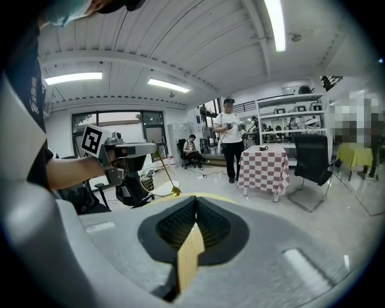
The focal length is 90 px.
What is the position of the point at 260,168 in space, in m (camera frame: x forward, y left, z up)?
(1.134, -0.952, -0.243)

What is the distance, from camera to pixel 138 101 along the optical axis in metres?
2.971

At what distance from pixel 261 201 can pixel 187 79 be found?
3242 mm

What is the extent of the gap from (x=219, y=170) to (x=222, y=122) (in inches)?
61.96

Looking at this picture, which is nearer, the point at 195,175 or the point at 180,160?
the point at 195,175

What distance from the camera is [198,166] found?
10.549 ft

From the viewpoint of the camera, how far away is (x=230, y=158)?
6.067ft

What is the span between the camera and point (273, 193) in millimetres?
1189

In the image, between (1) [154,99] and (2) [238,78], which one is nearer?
(2) [238,78]

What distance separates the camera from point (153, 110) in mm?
3731

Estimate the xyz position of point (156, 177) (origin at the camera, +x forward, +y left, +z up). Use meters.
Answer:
(2.841, 1.249, -0.882)

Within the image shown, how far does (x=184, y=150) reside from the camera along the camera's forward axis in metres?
3.400

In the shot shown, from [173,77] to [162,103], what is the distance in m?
1.672

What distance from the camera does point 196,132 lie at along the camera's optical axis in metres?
5.255

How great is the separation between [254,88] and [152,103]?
305.53 inches

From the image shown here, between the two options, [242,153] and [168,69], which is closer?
[242,153]

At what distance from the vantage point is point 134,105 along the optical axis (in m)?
2.982

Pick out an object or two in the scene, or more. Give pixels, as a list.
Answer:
- spoon (175, 191)
